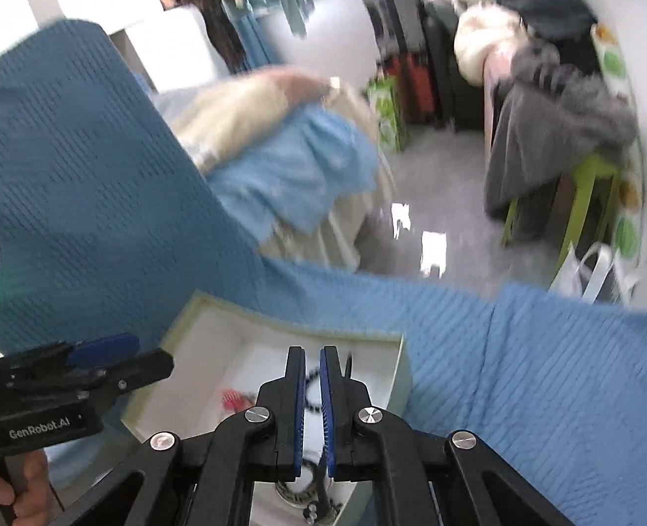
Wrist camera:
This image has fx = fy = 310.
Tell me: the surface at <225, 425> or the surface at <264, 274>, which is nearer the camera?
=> The surface at <225, 425>
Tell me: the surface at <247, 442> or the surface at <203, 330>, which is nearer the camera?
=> The surface at <247, 442>
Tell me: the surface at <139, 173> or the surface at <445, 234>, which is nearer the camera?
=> The surface at <139, 173>
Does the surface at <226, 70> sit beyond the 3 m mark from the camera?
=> No
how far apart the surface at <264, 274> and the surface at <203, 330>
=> 0.156 m
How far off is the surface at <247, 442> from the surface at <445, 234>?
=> 1.022 m
